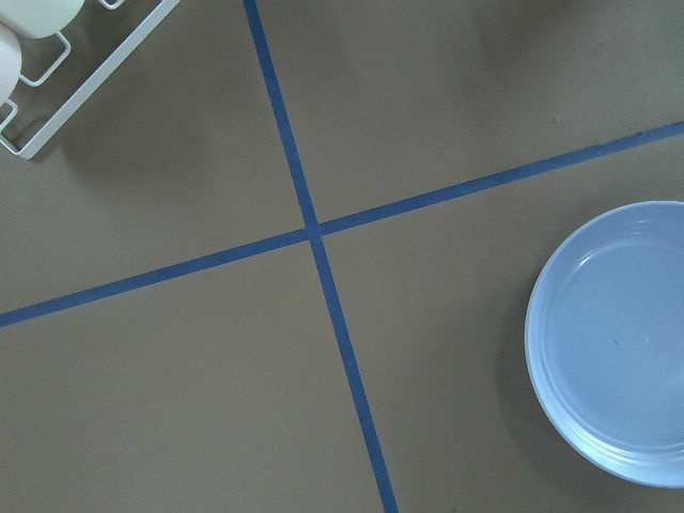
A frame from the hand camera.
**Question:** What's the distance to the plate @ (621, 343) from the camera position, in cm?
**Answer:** ~36.7 centimetres

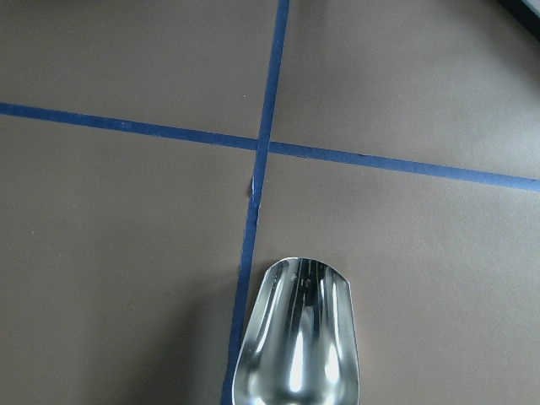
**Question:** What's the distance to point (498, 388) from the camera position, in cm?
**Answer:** ~34.3 centimetres

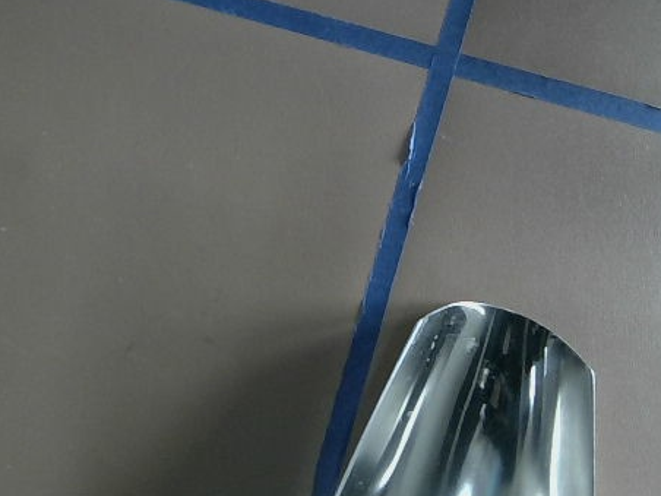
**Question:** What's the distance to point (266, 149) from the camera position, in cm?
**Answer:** ~28.4 centimetres

